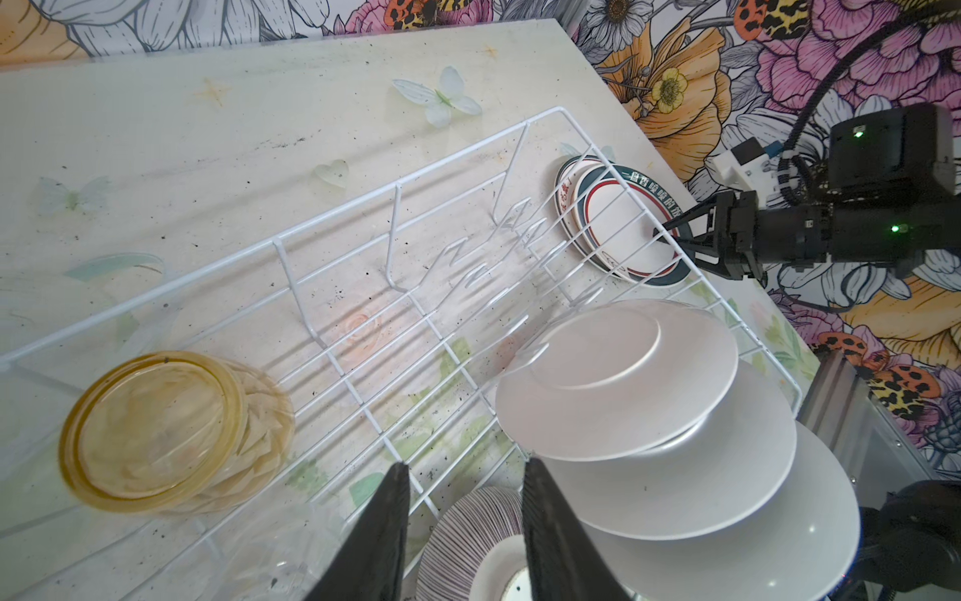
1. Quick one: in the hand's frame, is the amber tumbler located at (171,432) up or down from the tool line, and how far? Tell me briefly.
It's 0.031 metres down in the gripper's frame.
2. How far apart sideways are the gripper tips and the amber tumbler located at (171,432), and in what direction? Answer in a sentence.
The horizontal offset in the image from the tool tip to the amber tumbler located at (171,432) is 0.128 metres to the left.
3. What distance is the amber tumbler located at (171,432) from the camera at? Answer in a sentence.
In camera coordinates, the amber tumbler located at (171,432) has a depth of 0.147 metres.
